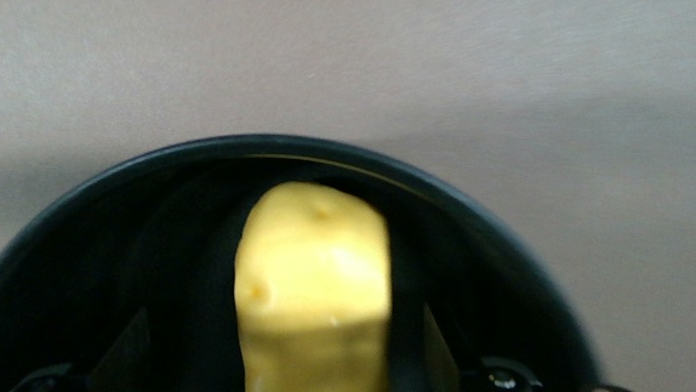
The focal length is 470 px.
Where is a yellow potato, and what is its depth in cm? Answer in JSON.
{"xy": [313, 304], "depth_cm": 14.4}
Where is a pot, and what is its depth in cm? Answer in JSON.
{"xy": [86, 214], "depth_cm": 16.2}
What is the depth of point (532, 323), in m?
0.17
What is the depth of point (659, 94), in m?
0.19
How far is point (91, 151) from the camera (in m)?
0.20
